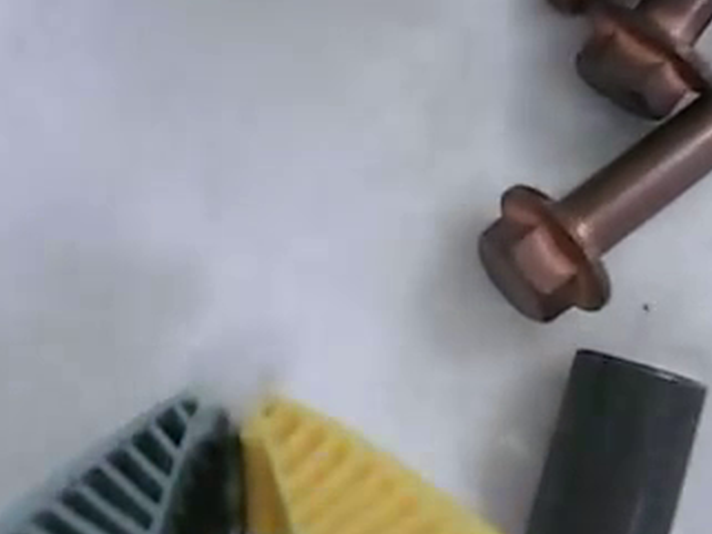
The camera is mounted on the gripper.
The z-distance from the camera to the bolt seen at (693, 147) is 146 millimeters.
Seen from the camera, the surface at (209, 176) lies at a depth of 148 millimeters.
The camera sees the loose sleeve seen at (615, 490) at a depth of 140 millimeters.
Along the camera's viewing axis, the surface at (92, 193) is 147 millimeters out.
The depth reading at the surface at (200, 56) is 149 millimeters.
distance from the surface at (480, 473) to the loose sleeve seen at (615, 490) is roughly 19 millimeters
